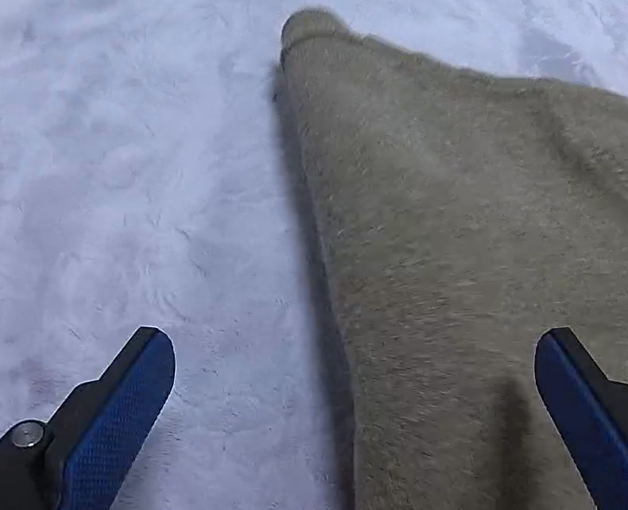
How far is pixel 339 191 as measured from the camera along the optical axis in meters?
0.170

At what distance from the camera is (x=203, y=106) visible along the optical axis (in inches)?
8.85

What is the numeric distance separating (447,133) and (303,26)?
0.090 m

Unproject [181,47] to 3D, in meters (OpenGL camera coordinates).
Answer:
(-0.074, 0.110, -0.243)

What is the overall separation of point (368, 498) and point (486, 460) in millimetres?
34

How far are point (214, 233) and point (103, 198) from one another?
0.162ft

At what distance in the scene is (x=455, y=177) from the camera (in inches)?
7.11

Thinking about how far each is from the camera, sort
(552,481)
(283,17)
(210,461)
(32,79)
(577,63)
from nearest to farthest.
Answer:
(552,481), (210,461), (32,79), (283,17), (577,63)

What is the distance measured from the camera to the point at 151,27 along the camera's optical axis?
0.809ft

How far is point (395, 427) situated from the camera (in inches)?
5.19

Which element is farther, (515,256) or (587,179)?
(587,179)

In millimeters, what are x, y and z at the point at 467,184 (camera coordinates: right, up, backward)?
(59, 26, -180)

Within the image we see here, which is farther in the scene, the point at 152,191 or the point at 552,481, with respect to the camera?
the point at 152,191

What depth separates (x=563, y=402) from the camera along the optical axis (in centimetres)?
9.8

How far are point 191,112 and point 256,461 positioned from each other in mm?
156

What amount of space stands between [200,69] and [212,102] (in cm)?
2.6

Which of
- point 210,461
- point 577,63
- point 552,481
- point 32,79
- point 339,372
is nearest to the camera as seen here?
point 552,481

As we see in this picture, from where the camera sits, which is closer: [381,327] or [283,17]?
[381,327]

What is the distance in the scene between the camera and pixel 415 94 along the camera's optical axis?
21.0 centimetres

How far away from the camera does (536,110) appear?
0.713 ft

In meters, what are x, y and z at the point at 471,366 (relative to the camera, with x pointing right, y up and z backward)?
(0.045, -0.033, -0.135)

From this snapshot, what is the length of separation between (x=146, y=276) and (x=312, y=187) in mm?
70

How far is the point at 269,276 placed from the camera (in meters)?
0.186
